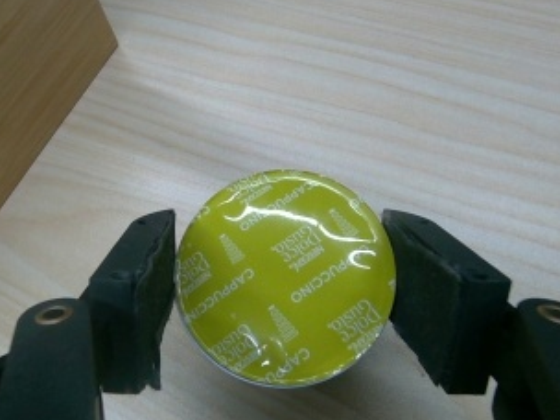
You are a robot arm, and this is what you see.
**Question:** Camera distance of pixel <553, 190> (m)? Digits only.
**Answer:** 0.15

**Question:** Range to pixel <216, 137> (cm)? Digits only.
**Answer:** 16

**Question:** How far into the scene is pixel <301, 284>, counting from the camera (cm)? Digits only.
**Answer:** 8

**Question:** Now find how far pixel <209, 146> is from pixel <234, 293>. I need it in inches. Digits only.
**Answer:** 4

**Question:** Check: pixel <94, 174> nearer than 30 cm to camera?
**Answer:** Yes.

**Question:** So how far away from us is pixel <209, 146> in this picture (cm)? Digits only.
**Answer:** 16

